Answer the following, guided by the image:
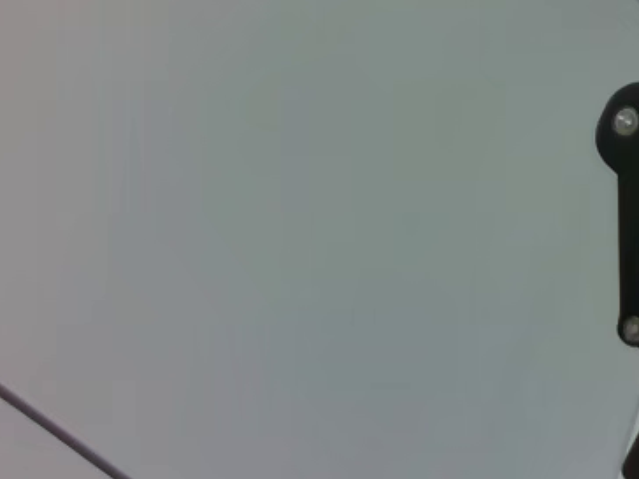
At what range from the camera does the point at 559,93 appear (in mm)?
565

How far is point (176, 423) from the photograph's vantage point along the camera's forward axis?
0.39 metres

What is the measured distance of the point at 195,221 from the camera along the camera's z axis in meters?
0.41

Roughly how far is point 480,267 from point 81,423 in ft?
0.69

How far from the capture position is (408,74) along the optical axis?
19.49 inches

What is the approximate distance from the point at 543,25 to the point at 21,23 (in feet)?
0.97

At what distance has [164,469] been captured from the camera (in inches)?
15.09

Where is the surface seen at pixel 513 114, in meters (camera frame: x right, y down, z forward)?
(0.099, -0.064, 0.538)

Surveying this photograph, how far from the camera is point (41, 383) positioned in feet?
1.19

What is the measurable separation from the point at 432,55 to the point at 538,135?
7.8cm

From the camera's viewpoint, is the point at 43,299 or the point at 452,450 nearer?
the point at 43,299

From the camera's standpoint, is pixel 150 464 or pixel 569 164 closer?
pixel 150 464

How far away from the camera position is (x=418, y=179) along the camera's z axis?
1.595 ft

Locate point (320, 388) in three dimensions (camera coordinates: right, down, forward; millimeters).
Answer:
(0, 59, 430)

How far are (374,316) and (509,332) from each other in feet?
0.27

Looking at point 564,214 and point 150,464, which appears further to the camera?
point 564,214

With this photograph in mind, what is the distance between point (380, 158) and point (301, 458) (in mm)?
137

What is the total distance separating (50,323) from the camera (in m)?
0.37

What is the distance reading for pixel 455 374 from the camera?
1.565 ft

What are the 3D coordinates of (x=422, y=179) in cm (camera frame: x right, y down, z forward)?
(4.7, -2.7, 48.8)

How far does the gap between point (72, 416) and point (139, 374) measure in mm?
28
